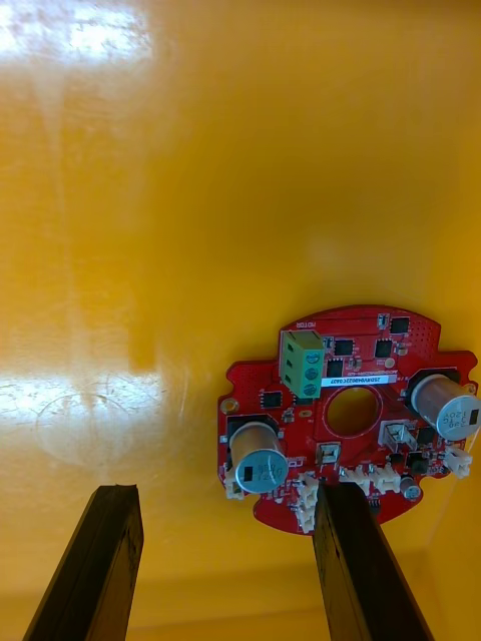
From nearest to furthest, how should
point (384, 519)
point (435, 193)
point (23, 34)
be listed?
1. point (23, 34)
2. point (435, 193)
3. point (384, 519)

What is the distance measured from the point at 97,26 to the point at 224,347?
0.289 feet

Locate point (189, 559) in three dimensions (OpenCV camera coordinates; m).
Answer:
(-0.018, 0.110, 0.172)

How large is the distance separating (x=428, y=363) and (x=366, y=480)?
0.149ft

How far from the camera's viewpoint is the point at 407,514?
17.6 centimetres

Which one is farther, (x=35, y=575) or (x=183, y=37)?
(x=35, y=575)

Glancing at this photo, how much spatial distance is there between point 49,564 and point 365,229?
0.588 feet

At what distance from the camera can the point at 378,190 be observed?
0.108 metres

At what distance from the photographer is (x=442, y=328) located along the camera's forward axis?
0.132m

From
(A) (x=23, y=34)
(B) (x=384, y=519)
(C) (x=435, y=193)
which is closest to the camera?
(A) (x=23, y=34)

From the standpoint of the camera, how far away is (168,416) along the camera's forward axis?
0.441ft

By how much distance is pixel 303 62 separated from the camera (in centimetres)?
9.3

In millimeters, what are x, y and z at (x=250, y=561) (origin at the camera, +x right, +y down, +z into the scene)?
(9, 114, 178)

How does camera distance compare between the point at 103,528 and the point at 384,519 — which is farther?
the point at 384,519

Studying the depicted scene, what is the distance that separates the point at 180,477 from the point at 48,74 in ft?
0.436

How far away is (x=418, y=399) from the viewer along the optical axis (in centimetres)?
12.9

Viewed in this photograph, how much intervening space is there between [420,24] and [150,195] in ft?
0.250

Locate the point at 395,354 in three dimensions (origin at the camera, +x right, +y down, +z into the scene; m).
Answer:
(0.054, 0.014, 0.129)

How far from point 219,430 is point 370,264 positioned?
71mm

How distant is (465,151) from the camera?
4.20 inches

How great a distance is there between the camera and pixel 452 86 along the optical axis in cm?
9.9

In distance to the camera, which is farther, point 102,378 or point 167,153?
point 102,378

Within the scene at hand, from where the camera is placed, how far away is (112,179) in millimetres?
99
